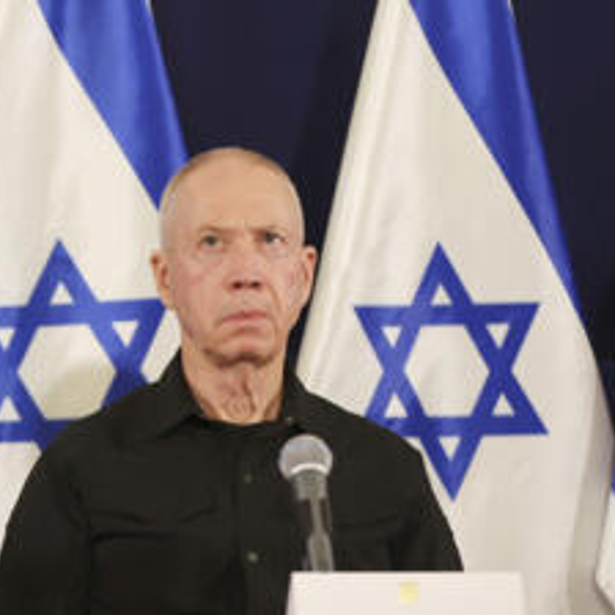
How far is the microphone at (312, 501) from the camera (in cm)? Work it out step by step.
Edge pixels: (305, 433), (307, 570)
True size parallel to the image plane ≈ 16.5 cm
Size in pixels = √((307 − 305)² + (570 − 433)²) = 137 px
Focal length ≈ 3660 px
Depth = focal length × true size / size in pixels = 3660 × 16.5 / 137 = 440.8 cm
